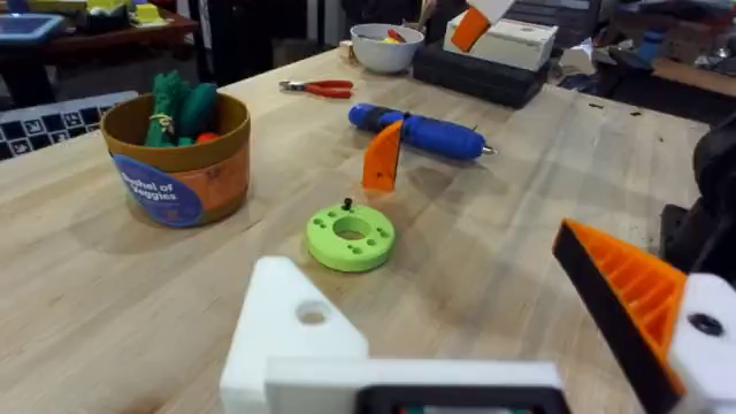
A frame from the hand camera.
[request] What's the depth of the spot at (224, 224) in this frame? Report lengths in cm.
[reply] 43.9 cm
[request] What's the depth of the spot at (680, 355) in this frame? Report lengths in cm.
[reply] 12.9 cm
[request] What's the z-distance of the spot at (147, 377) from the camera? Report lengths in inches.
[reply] 11.7 in
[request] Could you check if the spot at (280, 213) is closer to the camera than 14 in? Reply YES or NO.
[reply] NO
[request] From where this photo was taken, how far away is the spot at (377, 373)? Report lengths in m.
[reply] 0.101 m
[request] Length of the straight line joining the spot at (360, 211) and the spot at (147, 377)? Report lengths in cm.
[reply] 24.0 cm
